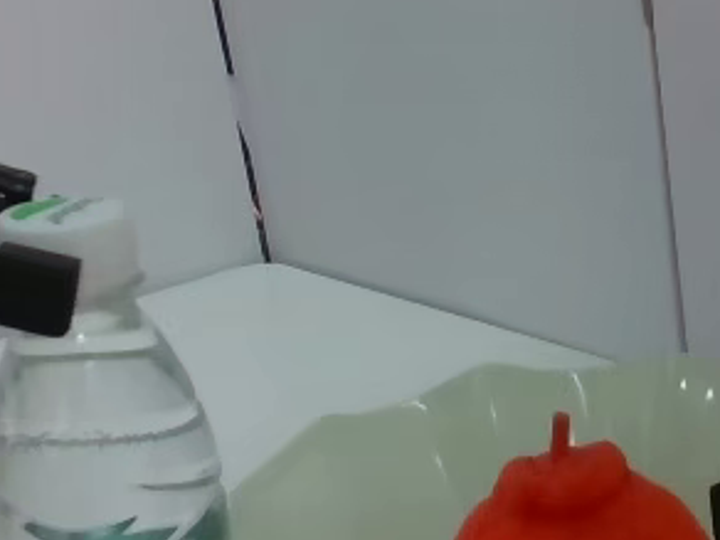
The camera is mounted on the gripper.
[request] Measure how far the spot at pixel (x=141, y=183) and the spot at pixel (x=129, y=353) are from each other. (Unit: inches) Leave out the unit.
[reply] 22.7
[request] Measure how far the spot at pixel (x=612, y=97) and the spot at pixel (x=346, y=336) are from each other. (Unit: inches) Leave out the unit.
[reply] 9.1
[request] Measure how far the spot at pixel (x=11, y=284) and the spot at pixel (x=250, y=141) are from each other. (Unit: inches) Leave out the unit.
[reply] 24.3
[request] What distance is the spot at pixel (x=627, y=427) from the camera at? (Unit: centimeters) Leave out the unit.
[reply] 54.3
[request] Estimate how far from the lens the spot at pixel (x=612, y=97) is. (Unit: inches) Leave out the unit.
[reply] 25.7
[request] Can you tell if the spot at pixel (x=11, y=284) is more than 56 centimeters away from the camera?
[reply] No
